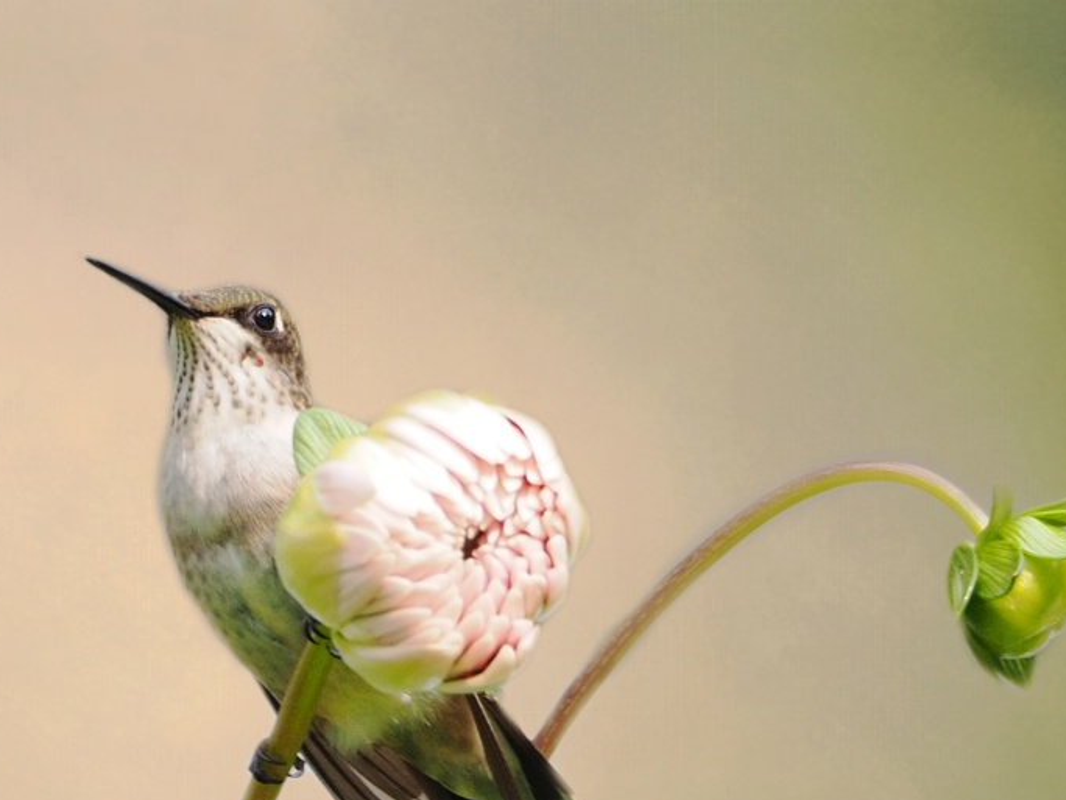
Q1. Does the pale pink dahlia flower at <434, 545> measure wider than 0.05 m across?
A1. No

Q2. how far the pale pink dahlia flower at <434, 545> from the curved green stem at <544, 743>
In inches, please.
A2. 2.3 in

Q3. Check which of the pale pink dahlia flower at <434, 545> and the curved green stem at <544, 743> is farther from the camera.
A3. The curved green stem

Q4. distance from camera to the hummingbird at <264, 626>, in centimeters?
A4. 28.1 cm

